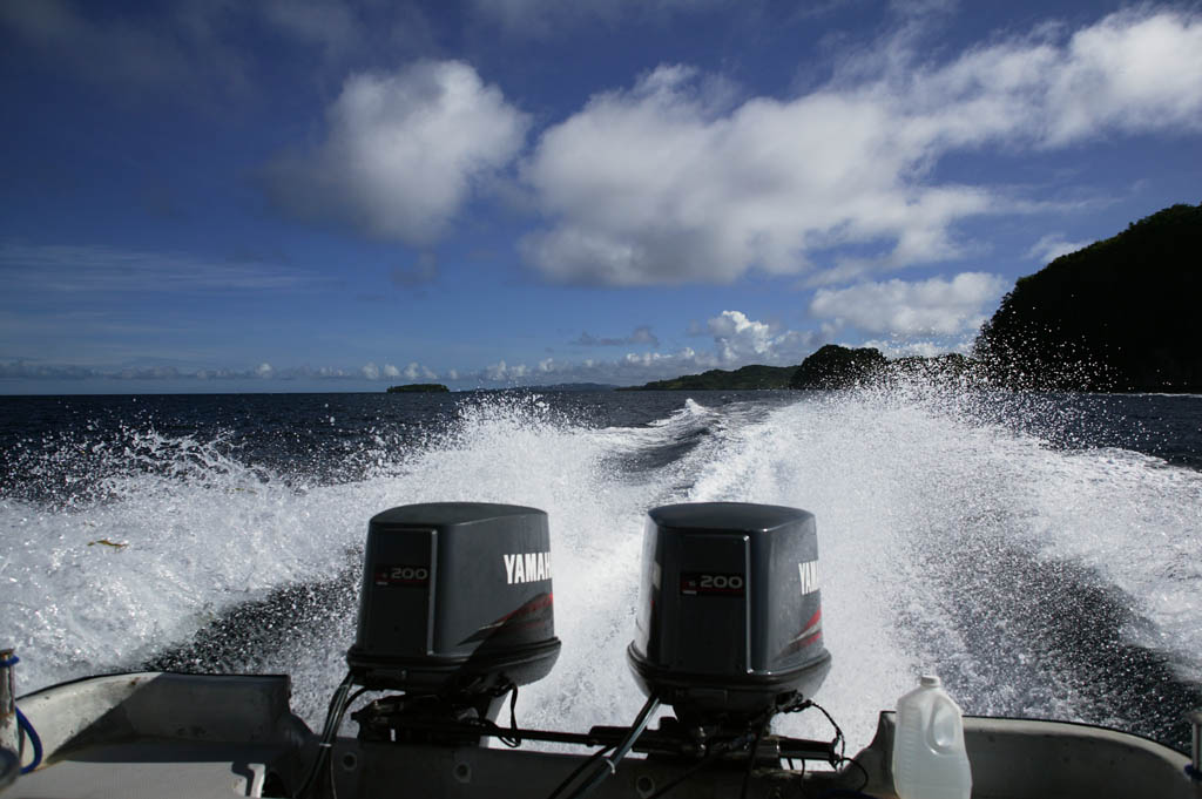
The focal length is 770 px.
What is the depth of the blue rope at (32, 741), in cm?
182.8
